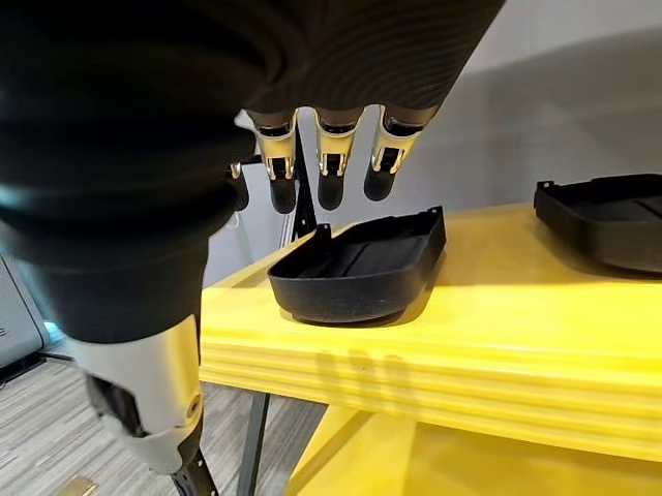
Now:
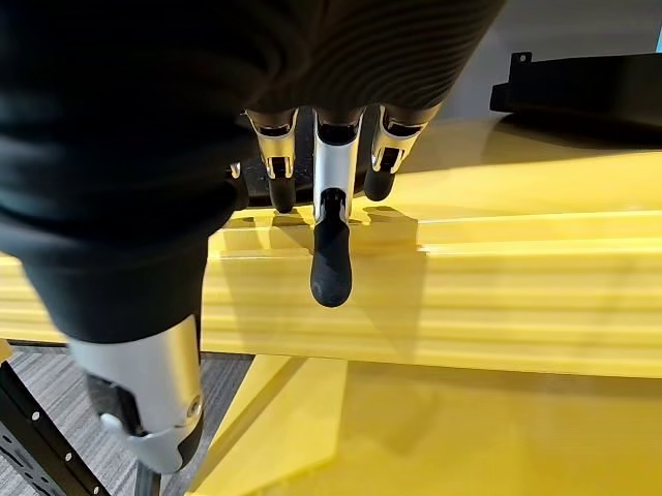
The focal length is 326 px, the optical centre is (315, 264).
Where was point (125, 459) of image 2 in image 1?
[218, 483]
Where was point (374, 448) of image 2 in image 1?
out of view
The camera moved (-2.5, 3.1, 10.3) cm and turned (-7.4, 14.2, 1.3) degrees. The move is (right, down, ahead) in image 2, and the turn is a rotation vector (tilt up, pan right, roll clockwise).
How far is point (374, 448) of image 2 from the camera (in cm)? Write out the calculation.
Same point in image 1: out of view, so can't triangulate
Depth by eye ≈ 43.0 cm
